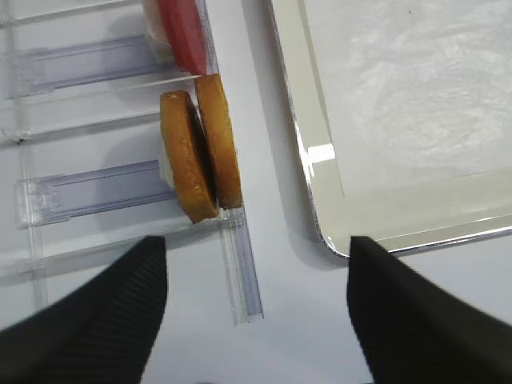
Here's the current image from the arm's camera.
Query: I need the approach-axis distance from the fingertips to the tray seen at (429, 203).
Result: 19.9 centimeters
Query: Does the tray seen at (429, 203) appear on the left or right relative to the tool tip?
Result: Right
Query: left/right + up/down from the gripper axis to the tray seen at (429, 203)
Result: 14.8 centimeters right; 7.6 centimeters down
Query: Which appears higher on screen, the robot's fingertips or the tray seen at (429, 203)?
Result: The tray seen at (429, 203)
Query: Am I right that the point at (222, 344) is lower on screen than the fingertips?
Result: Yes
